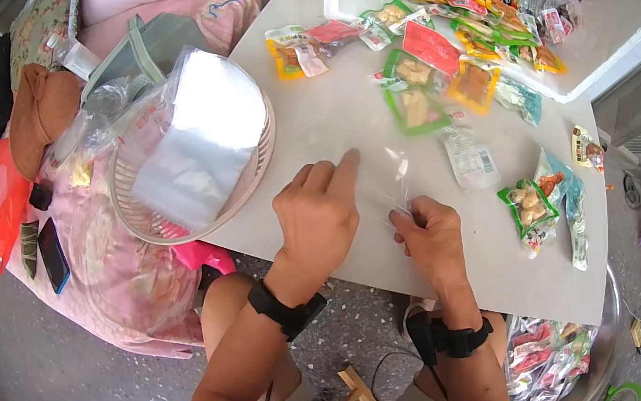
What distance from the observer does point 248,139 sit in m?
0.382

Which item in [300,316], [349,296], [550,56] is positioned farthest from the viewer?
[349,296]

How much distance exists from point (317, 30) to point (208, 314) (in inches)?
18.51

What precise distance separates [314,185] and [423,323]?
21.1 centimetres

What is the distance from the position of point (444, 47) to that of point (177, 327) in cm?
72.1

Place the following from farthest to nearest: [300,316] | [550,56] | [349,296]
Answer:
[349,296], [550,56], [300,316]

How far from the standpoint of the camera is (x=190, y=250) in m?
0.356

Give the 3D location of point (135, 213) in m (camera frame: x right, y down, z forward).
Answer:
(-0.325, 0.013, 0.427)

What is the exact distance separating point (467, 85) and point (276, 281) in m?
0.422

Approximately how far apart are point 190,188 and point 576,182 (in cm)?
63.1

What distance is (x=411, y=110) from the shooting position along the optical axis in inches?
16.01

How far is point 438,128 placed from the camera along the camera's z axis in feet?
1.303

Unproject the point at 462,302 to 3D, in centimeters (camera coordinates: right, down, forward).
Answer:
(15.0, 10.7, 26.4)

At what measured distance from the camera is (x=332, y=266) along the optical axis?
267 millimetres

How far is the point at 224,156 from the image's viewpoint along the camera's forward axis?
0.378 metres

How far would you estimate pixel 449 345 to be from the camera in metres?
0.278

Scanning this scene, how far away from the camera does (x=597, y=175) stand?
381 mm

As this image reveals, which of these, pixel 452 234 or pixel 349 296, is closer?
pixel 452 234

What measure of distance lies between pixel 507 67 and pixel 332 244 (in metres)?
0.471

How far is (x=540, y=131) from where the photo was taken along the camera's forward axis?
15.97 inches

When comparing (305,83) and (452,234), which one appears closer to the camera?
(452,234)

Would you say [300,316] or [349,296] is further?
[349,296]

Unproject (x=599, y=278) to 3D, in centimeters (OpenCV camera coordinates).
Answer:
(51.3, 13.1, 32.6)
